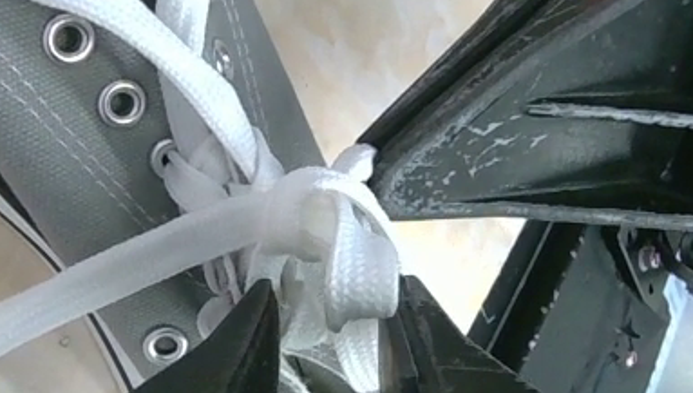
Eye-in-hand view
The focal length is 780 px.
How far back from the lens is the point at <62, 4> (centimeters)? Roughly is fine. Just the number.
13
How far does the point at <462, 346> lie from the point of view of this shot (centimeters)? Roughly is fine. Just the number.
11
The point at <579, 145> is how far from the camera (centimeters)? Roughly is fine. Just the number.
17
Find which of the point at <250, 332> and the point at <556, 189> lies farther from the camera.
point at <556, 189>
